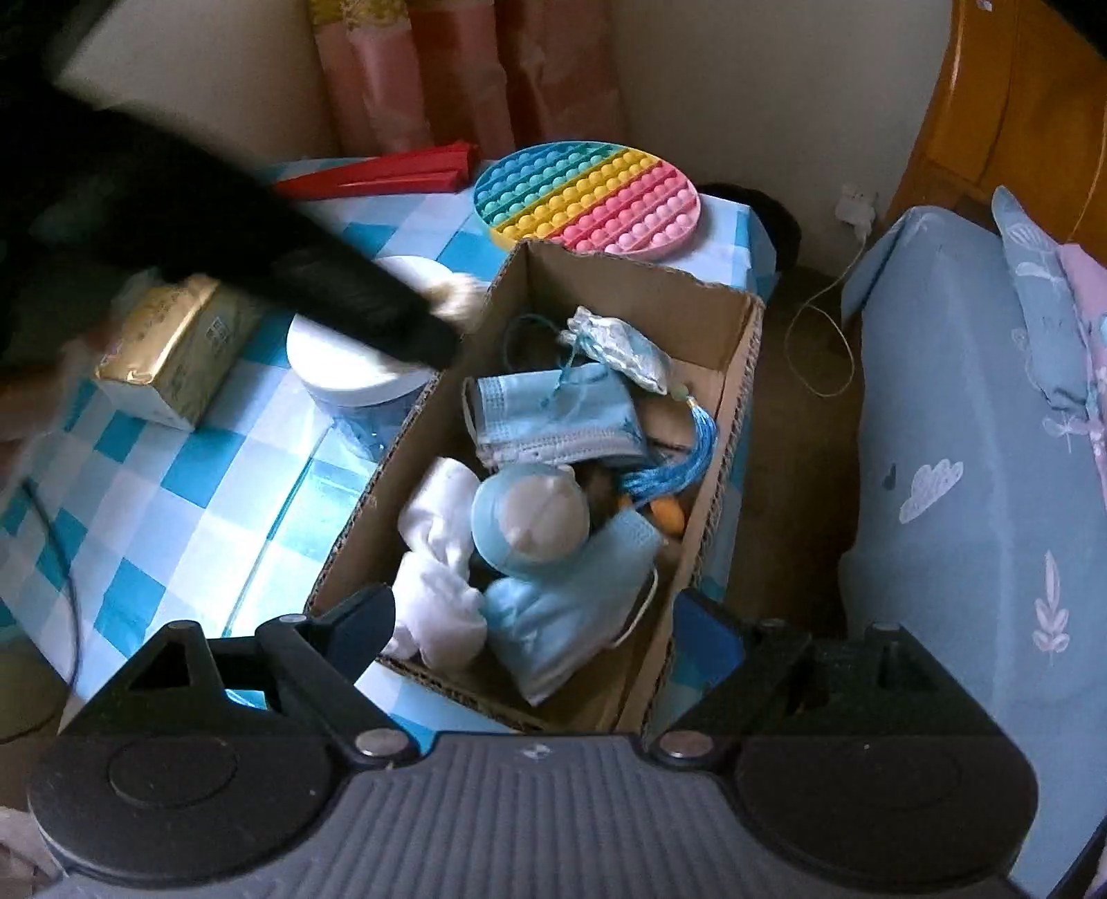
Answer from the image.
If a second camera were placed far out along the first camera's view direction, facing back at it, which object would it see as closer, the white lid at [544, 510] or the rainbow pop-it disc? the rainbow pop-it disc
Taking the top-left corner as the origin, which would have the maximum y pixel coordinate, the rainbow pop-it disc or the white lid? the white lid
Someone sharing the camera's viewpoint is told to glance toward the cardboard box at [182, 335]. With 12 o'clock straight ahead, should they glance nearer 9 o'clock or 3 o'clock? 9 o'clock
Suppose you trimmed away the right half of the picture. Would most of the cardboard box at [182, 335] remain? yes
